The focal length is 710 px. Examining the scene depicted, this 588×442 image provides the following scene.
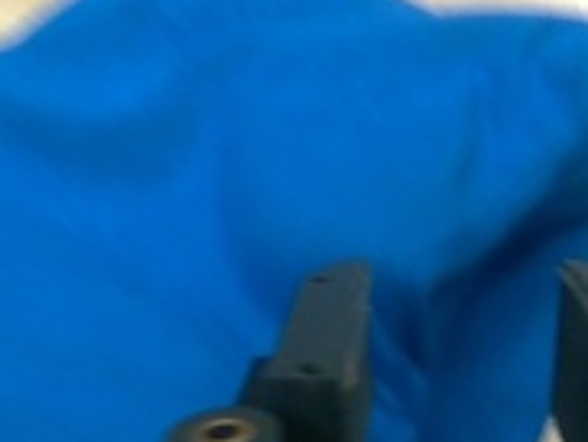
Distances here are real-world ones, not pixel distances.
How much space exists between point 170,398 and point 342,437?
0.230 feet

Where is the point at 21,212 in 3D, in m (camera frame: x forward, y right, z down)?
(0.179, -0.064, -0.001)

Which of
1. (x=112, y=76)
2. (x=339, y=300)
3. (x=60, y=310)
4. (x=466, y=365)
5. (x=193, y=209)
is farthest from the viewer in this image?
(x=112, y=76)

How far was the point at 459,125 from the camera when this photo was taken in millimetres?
174

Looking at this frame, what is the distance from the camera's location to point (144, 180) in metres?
0.18

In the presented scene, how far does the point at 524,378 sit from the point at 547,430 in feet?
0.04

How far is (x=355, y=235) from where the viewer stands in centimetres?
15.8

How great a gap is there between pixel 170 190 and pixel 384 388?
0.08 meters

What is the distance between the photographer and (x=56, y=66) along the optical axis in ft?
0.68

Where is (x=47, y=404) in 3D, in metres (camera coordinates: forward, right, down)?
(0.136, -0.045, 0.034)

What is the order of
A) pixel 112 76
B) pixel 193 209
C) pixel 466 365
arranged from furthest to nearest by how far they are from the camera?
pixel 112 76 > pixel 193 209 > pixel 466 365

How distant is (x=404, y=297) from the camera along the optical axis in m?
0.14

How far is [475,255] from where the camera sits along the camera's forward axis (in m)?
0.15

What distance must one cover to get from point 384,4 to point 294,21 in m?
0.03

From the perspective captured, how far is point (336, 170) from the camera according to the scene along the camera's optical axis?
0.17 m

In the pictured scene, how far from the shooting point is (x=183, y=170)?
184mm

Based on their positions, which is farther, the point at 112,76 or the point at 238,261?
the point at 112,76

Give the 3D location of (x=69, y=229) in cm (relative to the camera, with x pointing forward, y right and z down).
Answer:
(17.4, -5.1, 0.2)

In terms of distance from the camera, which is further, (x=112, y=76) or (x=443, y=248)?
(x=112, y=76)

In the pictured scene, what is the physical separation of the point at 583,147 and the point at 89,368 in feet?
0.40

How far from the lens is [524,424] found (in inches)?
4.90

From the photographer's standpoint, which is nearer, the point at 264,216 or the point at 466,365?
the point at 466,365

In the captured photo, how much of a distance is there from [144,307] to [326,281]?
0.07m
